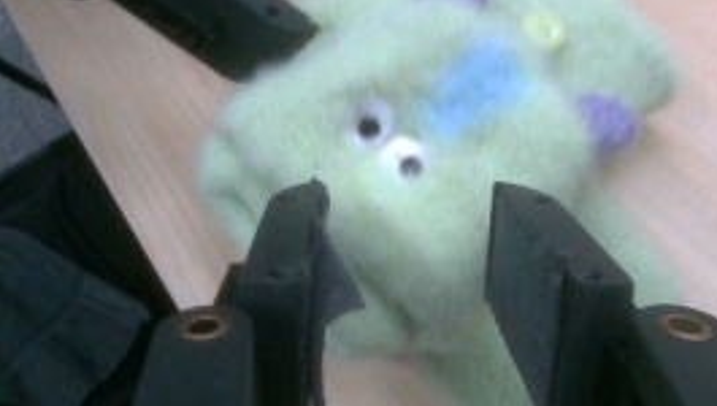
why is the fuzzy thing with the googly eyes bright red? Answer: it's actually pale green, not red.
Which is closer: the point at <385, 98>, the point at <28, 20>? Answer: The point at <385, 98>.
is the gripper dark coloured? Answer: yes, it is
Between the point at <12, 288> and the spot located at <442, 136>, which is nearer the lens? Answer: The spot located at <442, 136>.
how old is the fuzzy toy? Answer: i can't tell its age from a photo.
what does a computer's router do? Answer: it passes data between networks
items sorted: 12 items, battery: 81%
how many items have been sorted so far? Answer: 12 items have been sorted so far.
